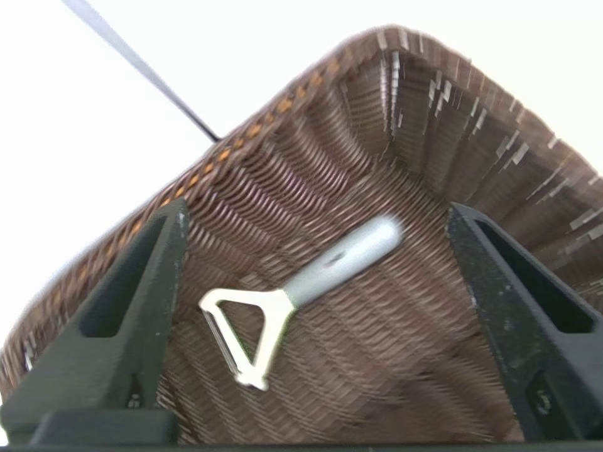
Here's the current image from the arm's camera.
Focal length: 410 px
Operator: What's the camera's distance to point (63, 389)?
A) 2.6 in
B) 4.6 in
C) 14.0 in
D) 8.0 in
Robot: A)
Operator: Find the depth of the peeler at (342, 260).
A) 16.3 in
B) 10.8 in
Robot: B)
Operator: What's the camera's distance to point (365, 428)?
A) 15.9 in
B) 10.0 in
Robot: B)
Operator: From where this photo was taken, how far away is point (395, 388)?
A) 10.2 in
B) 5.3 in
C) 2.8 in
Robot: A)
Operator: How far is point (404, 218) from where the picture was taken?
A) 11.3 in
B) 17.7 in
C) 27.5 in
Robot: A)
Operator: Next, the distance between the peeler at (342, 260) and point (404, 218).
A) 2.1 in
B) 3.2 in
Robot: A)
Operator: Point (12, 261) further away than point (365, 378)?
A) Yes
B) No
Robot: B)
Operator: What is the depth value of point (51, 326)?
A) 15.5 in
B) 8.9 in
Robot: B)
